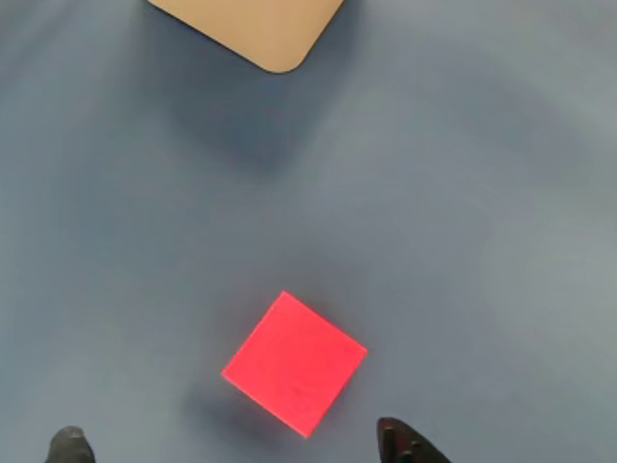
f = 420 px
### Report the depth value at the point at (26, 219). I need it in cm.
18.4 cm

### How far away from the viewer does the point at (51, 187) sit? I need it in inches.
7.4 in

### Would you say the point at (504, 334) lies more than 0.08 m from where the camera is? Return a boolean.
true

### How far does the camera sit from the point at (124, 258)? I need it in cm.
18.1 cm

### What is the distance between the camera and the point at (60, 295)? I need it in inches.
6.9 in

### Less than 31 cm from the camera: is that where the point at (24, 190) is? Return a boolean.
true

